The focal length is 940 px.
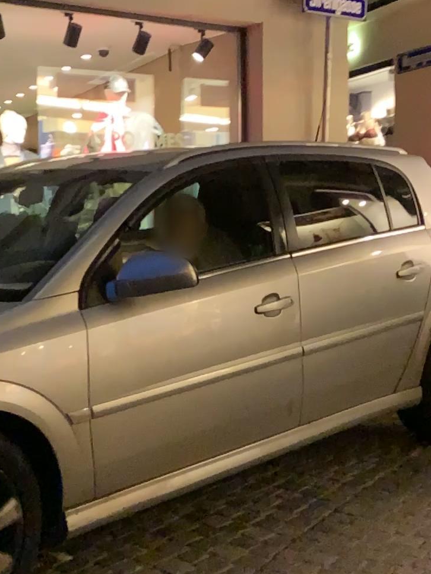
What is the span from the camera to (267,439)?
3.64 metres

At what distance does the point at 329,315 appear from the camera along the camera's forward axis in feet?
12.7

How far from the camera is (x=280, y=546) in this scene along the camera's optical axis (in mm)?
3333

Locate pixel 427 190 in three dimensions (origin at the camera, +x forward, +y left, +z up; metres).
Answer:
(4.94, -1.09, 0.50)

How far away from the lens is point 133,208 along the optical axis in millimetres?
3221

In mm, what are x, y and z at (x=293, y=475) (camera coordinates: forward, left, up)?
(4092, -333, -804)

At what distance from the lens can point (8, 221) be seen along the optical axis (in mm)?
3460

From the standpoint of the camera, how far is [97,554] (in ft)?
10.6

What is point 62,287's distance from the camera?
2.95m

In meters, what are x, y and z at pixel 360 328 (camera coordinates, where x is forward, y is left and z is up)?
(3.99, -0.60, -0.17)

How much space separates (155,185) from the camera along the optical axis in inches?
131

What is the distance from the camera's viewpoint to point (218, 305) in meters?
3.34
